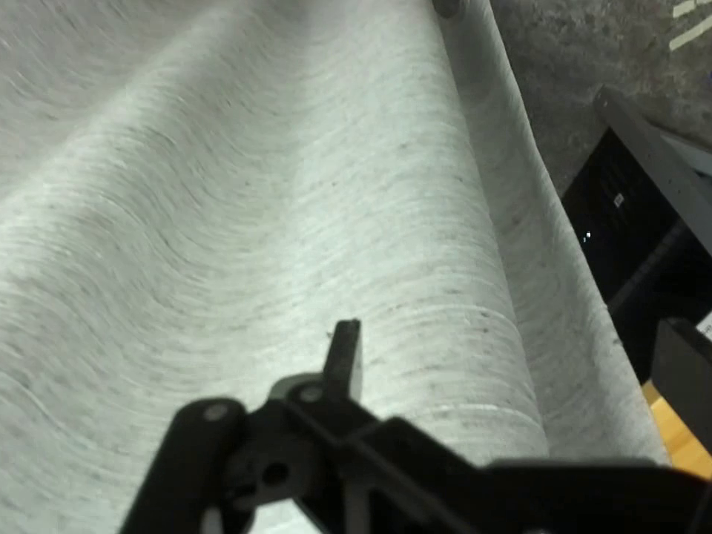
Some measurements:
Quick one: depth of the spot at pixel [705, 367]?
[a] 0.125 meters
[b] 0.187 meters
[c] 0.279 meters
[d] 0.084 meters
a

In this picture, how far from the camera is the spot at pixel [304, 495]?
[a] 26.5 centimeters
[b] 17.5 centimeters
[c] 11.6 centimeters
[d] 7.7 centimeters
c

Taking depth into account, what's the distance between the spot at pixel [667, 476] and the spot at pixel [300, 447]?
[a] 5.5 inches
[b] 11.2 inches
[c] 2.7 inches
c

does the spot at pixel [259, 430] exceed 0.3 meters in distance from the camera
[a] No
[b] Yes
a

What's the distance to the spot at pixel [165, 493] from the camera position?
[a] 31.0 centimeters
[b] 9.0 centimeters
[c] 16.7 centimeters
b

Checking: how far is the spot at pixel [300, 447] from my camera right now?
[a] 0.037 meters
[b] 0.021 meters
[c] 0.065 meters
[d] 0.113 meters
d

